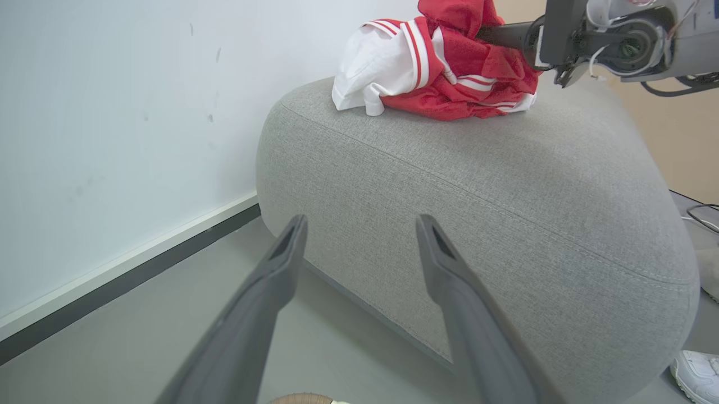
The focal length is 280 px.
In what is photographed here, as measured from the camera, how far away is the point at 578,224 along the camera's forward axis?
0.817 ft

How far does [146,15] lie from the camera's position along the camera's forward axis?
31.9 cm

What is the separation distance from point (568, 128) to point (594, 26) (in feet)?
0.555

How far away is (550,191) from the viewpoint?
0.876ft

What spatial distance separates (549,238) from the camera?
251 mm

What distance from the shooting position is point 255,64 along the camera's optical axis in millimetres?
470

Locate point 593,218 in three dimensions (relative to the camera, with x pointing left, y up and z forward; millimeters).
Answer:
(-218, -3, 250)

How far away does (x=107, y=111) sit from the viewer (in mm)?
332

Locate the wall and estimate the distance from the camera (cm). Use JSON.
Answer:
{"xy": [112, 111], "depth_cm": 33.5}

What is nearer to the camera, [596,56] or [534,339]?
[596,56]

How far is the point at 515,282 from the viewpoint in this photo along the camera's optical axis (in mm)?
263

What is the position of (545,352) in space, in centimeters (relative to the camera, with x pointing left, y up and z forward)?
(-18.4, -13.8, 26.6)

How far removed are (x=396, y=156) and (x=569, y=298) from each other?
217mm

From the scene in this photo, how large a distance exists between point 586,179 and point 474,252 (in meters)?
0.142

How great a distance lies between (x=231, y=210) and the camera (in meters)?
0.558

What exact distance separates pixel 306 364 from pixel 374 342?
118mm

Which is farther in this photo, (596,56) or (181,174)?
(181,174)

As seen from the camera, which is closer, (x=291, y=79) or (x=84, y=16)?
(x=84, y=16)
